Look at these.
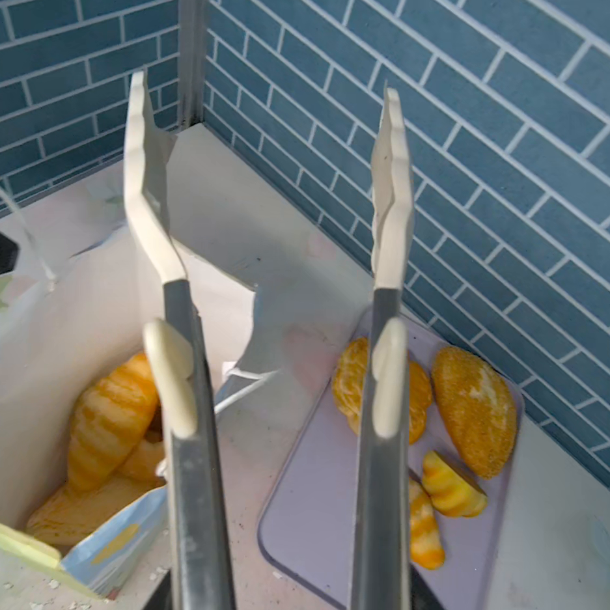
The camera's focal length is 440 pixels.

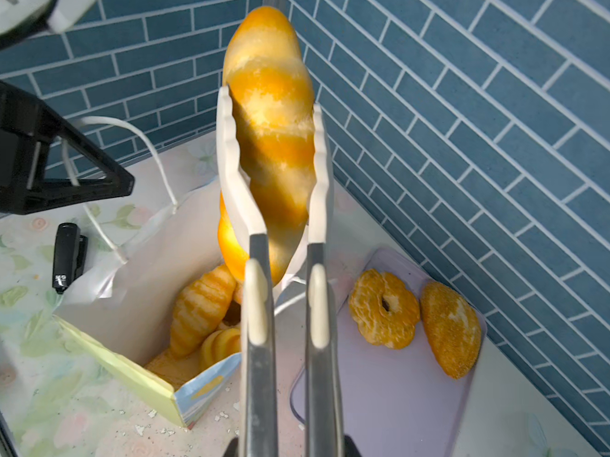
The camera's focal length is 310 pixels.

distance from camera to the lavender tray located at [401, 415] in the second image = 0.528 metres
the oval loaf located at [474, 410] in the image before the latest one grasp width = 0.090 metres
